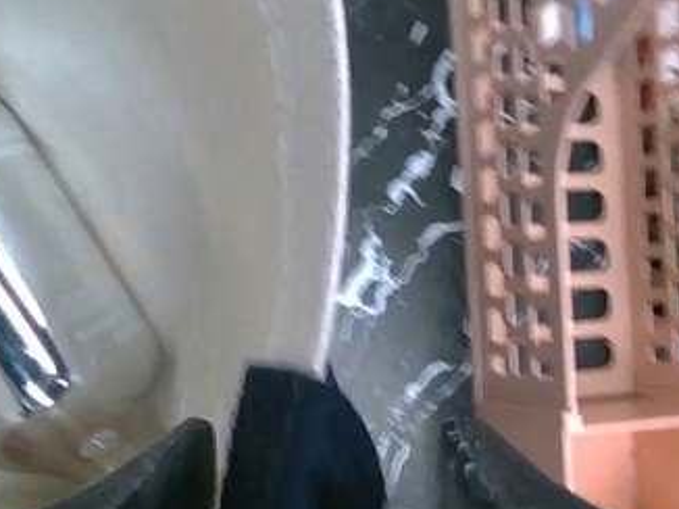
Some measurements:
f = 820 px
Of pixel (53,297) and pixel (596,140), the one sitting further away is pixel (596,140).
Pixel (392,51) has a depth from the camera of 38.4 centimetres.
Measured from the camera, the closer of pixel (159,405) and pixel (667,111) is pixel (159,405).
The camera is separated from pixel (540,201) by 31.5 centimetres.
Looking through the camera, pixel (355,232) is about 37.2 centimetres away.
